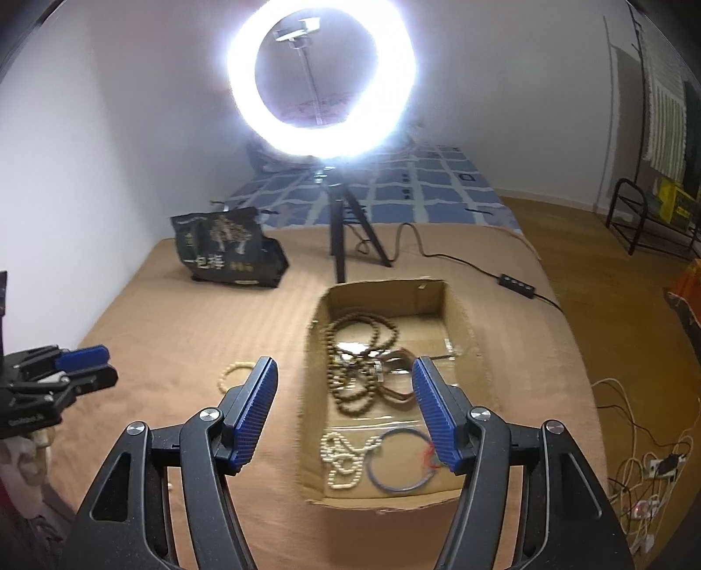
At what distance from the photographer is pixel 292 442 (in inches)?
10.20

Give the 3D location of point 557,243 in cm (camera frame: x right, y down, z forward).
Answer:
(105.6, -23.9, 102.2)

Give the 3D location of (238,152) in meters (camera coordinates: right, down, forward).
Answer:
(-0.473, -0.616, 1.015)

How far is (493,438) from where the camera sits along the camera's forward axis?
0.060m

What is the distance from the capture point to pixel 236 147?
995 mm

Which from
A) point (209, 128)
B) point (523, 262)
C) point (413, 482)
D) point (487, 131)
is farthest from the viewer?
point (487, 131)

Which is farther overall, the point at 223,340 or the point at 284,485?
the point at 223,340

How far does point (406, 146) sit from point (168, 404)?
1151 mm

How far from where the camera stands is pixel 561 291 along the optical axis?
79.7 cm

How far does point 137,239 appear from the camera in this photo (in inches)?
23.48

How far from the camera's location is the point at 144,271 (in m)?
0.591

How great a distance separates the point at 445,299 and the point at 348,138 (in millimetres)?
246

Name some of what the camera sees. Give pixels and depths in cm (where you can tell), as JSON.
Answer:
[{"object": "blue bangle", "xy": [399, 461]}, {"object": "pale yellow bead bracelet", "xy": [232, 377]}, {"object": "cardboard box", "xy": [462, 316], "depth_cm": 28.7}, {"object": "white bead string", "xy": [344, 461]}]

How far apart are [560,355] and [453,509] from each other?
0.831 feet

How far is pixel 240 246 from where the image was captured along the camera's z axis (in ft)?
1.445

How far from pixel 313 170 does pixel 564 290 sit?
1.144 m

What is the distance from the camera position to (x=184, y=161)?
0.728 metres
